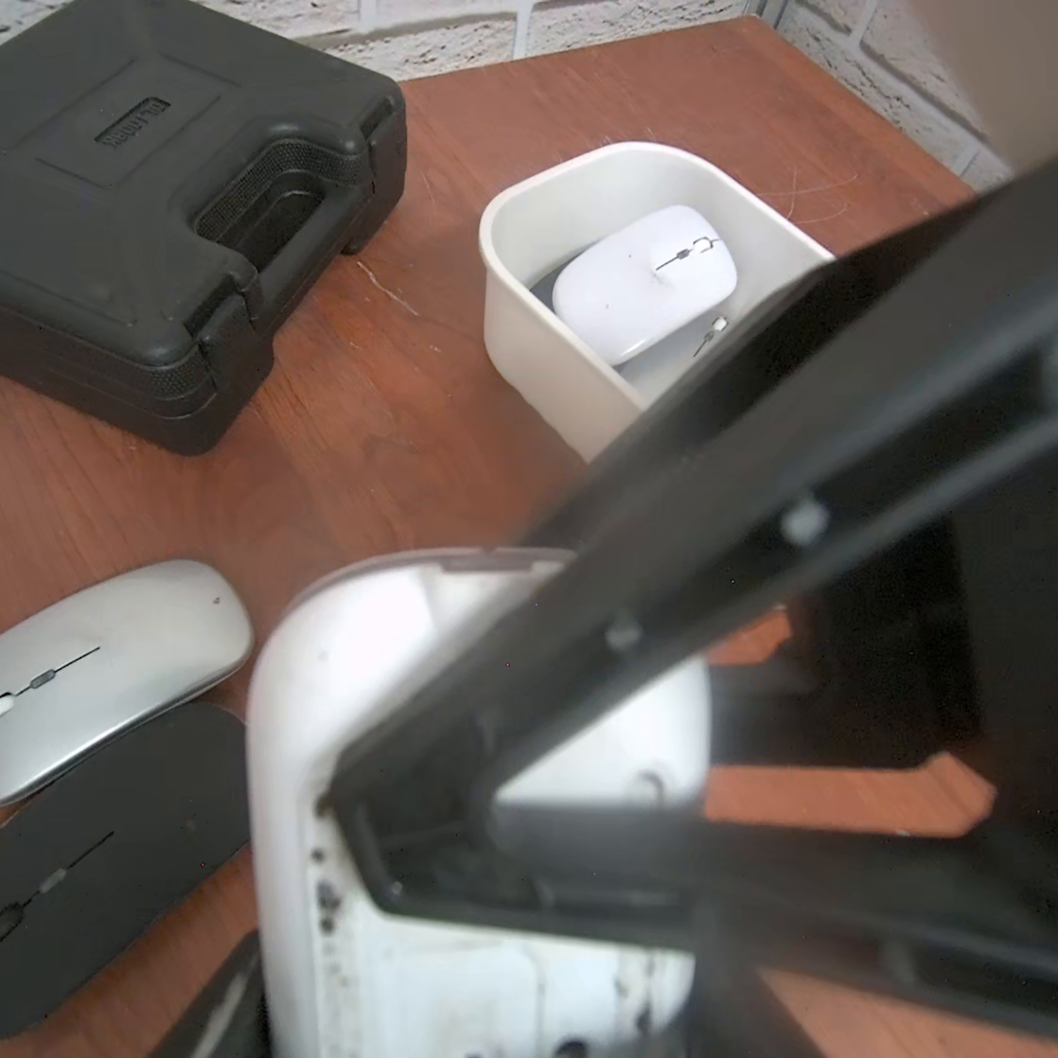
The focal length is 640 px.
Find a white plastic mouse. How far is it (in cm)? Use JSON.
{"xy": [660, 273], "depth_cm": 33.3}
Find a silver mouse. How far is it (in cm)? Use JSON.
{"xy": [149, 636], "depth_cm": 24.0}
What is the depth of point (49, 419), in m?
0.303
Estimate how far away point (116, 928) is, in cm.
19.8
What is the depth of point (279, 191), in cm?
33.2
